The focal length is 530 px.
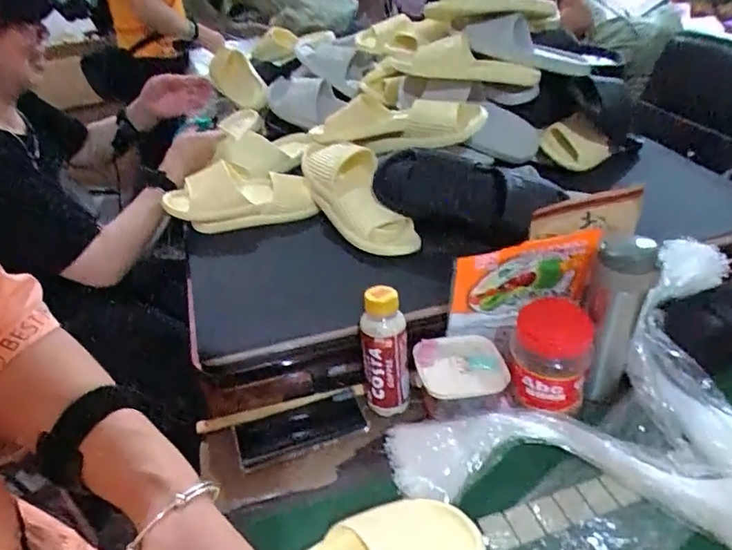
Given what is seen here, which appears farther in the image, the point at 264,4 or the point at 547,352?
the point at 264,4

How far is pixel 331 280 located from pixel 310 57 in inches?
27.42

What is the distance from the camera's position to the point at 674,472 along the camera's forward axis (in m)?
0.571

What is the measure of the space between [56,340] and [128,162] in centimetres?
89.7

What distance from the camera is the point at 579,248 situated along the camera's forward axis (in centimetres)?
62.4

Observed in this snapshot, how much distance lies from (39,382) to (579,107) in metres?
0.966

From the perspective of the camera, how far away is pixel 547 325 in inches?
25.37

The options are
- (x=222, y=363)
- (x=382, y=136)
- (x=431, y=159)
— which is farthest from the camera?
(x=382, y=136)

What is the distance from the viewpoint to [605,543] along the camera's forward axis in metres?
0.536

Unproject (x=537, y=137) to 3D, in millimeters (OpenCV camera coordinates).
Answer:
(339, -272, 1049)

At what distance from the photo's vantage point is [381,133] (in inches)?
37.13

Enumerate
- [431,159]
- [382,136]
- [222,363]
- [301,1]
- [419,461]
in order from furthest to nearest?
[301,1], [382,136], [431,159], [222,363], [419,461]

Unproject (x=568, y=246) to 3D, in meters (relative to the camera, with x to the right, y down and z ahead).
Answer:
(0.237, -0.034, 0.621)

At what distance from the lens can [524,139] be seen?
106.0cm

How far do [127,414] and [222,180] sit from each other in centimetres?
64.4

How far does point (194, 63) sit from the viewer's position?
1582 mm

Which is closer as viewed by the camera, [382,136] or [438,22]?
[382,136]

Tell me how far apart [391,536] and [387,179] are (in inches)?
20.07

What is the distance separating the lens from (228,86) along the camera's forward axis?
4.667ft

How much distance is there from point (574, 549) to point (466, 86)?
29.13 inches

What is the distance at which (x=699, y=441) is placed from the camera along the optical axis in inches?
23.95

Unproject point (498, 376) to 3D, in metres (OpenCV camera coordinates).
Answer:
(0.164, 0.125, 0.653)

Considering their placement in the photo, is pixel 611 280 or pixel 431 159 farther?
pixel 431 159
